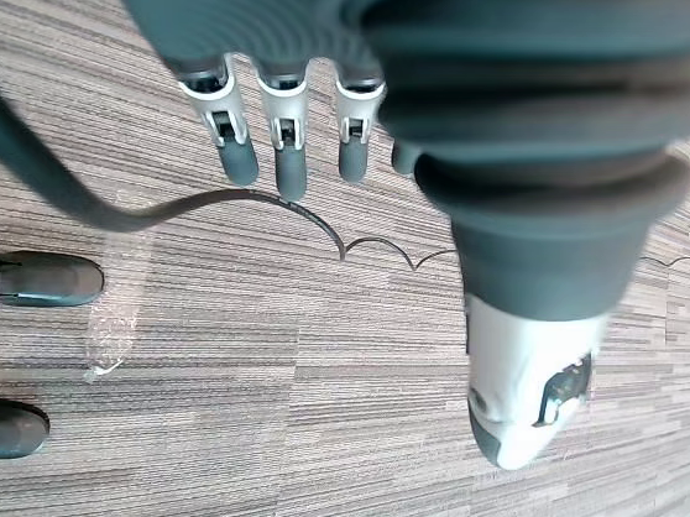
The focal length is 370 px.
Between the spot at pixel x=0, y=280 and the spot at pixel x=240, y=412, the one lying at greater depth is the spot at pixel x=240, y=412.
Measured in 3D, the distance from the spot at pixel x=317, y=317 to the spot at pixel x=240, y=412 is 0.20 m.
Straight-line distance, the spot at pixel x=271, y=435 to the spot at pixel x=98, y=231: 0.42 m.
Between the spot at pixel x=293, y=46 and the spot at pixel x=367, y=481, the nearer to the camera turns out to be the spot at pixel x=293, y=46.
Between the spot at pixel x=98, y=231 and the spot at pixel x=317, y=317, the object deeper in the scene is the spot at pixel x=317, y=317.
